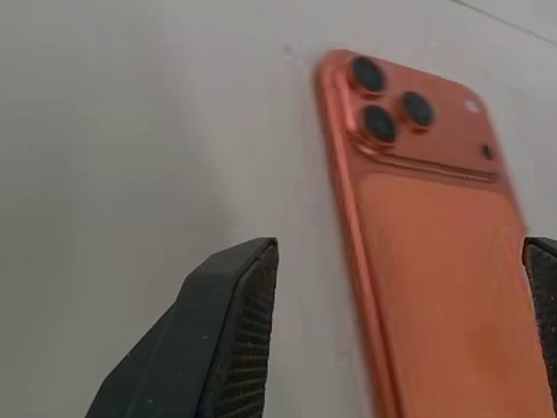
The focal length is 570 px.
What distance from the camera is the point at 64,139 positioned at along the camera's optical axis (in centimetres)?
13.6

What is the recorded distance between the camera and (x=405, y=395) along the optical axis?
0.140 metres

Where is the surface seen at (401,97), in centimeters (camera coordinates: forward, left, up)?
(18.8, -4.1, 3.8)

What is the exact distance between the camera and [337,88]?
178 millimetres

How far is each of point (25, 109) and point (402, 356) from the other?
0.108 meters

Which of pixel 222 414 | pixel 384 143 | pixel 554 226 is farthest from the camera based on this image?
pixel 554 226

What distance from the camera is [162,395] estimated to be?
0.211ft

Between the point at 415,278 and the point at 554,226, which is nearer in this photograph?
the point at 415,278

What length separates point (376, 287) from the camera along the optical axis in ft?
0.498

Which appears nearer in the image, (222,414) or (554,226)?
(222,414)

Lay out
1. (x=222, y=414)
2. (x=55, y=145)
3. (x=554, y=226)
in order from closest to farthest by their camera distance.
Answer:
(x=222, y=414) → (x=55, y=145) → (x=554, y=226)

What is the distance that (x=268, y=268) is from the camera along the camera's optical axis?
99 mm

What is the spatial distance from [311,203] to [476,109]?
0.089 m

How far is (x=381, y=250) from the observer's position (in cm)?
15.8

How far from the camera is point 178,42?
16.6cm

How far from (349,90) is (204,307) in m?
0.120

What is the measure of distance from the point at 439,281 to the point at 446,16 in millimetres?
138

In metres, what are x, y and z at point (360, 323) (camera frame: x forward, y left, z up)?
(0.150, -0.022, -0.030)

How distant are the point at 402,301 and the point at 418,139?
2.36 inches

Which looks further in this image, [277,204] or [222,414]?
[277,204]

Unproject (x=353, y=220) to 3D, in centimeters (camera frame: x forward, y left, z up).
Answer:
(15.9, -2.1, -0.3)

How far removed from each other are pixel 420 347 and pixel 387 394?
0.66 inches

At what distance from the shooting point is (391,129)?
17.8 cm
